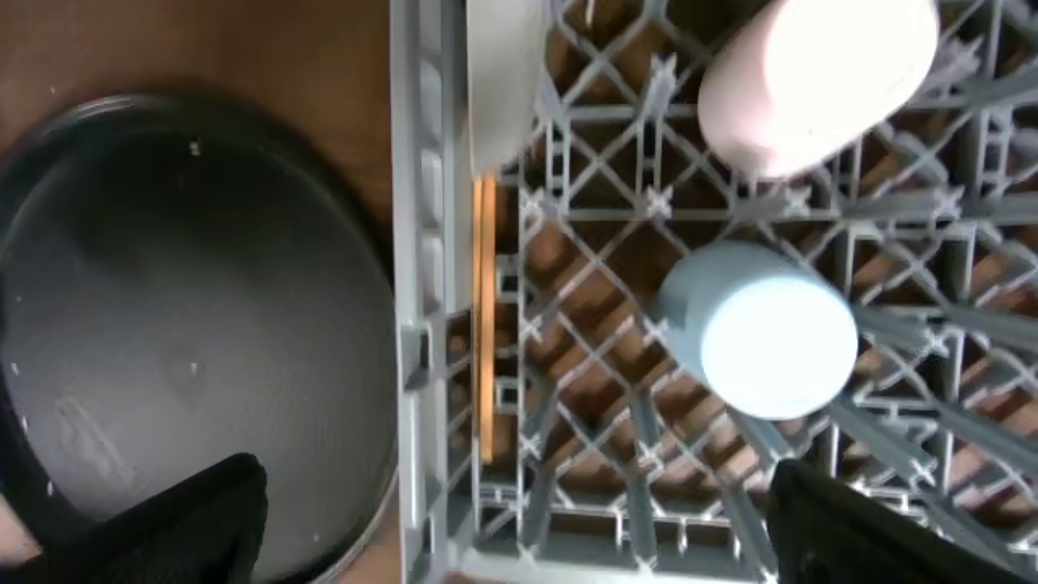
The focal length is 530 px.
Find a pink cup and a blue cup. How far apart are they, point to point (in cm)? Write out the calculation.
Pink cup: pixel (813, 73), depth ≈ 18.7 cm
Blue cup: pixel (759, 331), depth ≈ 20.1 cm
Difference across the image ≈ 9.5 cm
Depth difference = 20.1 − 18.7 = 1.4 cm
Straight-line distance = √(difference across the image² + depth difference²) = √(9.5² + 1.4²) = 9.6 cm
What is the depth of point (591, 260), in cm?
30.4
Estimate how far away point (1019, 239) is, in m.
0.270
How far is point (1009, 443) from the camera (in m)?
0.231
